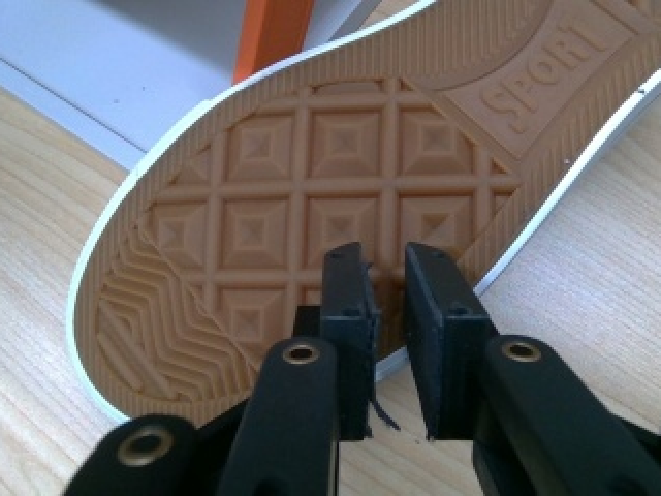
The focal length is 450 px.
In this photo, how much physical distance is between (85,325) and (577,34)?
0.161 metres

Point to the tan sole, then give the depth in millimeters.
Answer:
[345, 195], 118 millimeters

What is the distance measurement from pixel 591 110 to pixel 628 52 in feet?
0.064

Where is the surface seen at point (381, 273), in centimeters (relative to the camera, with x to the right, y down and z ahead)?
(1.1, 0.6, 9.8)

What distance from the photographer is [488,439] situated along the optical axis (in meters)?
0.070

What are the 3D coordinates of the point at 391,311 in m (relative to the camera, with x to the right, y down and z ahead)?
(0.014, 0.014, 0.098)

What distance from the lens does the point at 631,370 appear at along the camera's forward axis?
0.154 m

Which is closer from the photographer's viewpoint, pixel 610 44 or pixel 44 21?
pixel 610 44

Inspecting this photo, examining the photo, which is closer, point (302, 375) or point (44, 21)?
point (302, 375)

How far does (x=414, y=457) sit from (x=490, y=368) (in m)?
0.098

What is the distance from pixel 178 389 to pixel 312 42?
0.146m

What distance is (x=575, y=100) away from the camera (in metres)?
0.113

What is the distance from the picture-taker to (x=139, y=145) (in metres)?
0.179

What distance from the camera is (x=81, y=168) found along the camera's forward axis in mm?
188

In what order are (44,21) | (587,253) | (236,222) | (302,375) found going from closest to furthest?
(302,375)
(236,222)
(587,253)
(44,21)

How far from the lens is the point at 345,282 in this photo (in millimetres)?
84

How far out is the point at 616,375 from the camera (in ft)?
0.505

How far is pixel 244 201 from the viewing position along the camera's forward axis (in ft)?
0.407
